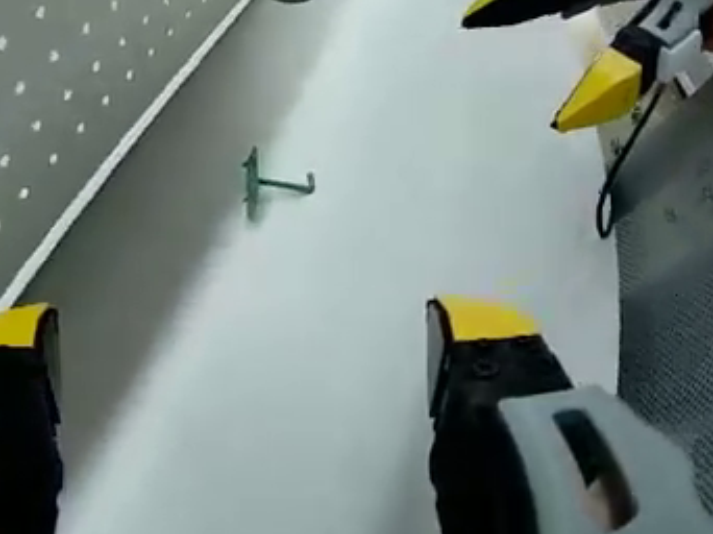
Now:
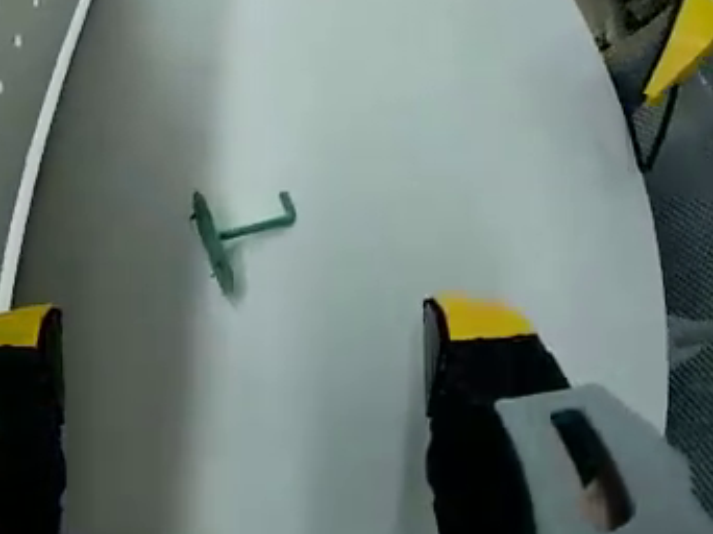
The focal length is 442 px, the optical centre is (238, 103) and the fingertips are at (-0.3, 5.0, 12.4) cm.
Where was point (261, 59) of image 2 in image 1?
[326, 96]
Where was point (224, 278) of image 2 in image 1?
[251, 208]
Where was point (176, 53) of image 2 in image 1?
[267, 81]
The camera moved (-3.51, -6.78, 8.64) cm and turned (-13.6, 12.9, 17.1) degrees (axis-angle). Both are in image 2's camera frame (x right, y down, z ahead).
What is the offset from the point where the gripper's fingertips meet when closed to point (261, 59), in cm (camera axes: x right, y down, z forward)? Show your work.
In image 1: (326, 96)
Lens distortion: small
Without the rotation = (326, 96) rotated by (13.6, -12.9, -17.1) degrees = (206, -21)
Disparity in y = -21 - 59 = -80 px
Pixels from centre = -21 - 103 = -124 px
Depth = (focal length × move down - pixels from centre × move ahead) / disparity = (442 × (-6.78) - (-124) × 8.64) / (-80) = (-2996.76 - (-1071.36)) / (-80) = -1925.4 / (-80) = 24.1 cm
Right of the camera = (x - centre x) × depth / focal length = (261 - 238) × 24.1 / 442 = 1.3 cm
Down from the camera = (y - centre y) × depth / focal length = (59 - 103) × 24.1 / 442 = -2.4 cm
From the fingertips = (right, down, depth) - fingertips = (1.3, -2.4, 24.1) - (-0.3, 5.0, 12.4) = (1.6, -7.4, 11.7) cm
If I closed now, would that point be between the fingertips? no
